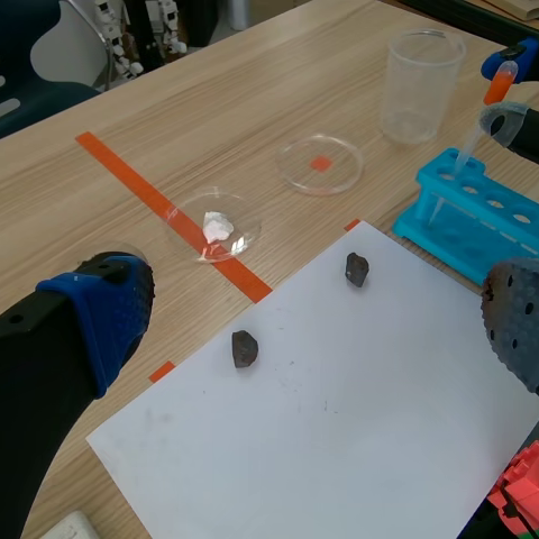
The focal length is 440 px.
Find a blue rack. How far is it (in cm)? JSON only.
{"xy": [483, 213], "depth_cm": 33.1}
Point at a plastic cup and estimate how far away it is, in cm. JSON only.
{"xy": [421, 106], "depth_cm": 45.4}
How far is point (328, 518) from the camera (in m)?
0.271
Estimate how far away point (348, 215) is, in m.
0.429
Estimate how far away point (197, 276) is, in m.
0.387
